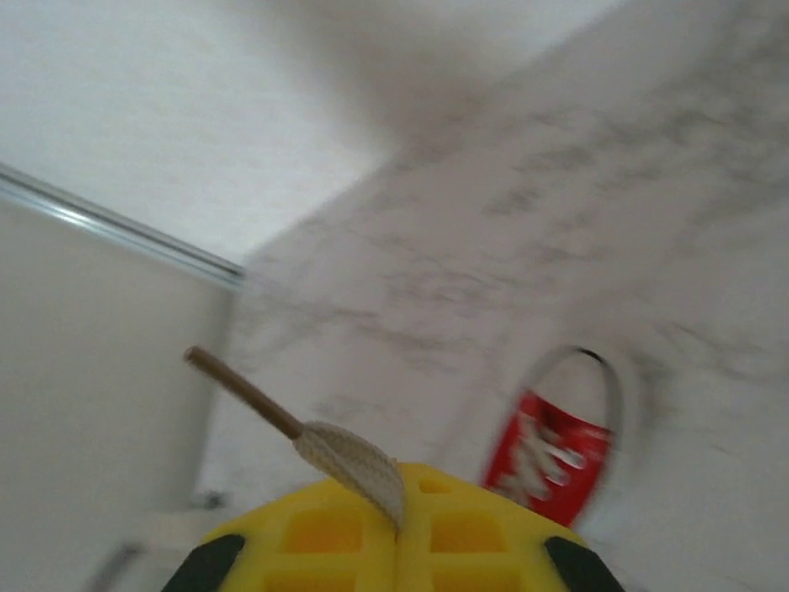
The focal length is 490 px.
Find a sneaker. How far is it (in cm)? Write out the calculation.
Location: (562, 456)
Edge pixels: (516, 402), (631, 457)
Size in the image = √((631 − 516)² + (457 − 402)²) = 127 px
Real size ≈ 8.3 cm
Depth = focal length × real size / size in the image = 490 × 8.3 / 127 = 32.0 cm
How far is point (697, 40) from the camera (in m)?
0.388
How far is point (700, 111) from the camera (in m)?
0.366
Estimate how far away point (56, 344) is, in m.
0.729
